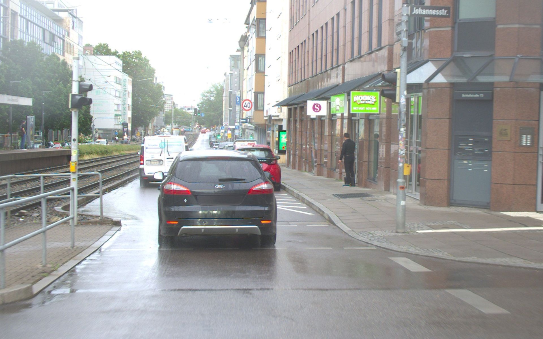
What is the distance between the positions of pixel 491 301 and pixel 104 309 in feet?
12.4

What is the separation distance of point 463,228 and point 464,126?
4552 mm

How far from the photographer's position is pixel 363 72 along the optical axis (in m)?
31.7

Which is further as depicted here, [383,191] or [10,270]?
[383,191]

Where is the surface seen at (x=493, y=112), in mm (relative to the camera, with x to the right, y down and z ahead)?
(4747, -1124, 20517)

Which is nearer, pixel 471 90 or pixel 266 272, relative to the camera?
pixel 266 272

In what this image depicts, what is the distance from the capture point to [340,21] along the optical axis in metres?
38.5

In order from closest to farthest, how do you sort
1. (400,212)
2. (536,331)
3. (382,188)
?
(536,331)
(400,212)
(382,188)

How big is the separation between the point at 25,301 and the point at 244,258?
445cm

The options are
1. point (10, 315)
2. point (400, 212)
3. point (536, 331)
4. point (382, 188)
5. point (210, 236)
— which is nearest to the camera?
point (536, 331)

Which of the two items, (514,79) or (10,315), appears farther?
(514,79)

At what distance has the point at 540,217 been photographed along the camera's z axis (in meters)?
18.7

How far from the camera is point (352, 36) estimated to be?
3492cm

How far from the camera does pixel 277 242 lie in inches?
557

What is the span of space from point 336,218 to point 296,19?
142ft

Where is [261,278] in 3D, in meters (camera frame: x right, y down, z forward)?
(-0.10, 1.29, 11.19)

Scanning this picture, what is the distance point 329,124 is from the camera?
42233 mm

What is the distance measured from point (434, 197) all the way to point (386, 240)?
6010 millimetres

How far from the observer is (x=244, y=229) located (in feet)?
44.7

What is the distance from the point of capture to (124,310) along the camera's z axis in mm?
9103

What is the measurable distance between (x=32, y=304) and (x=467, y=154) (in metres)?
13.0

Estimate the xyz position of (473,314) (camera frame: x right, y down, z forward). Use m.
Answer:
(1.89, 1.36, 8.97)

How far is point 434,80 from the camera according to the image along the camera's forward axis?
20.3 metres
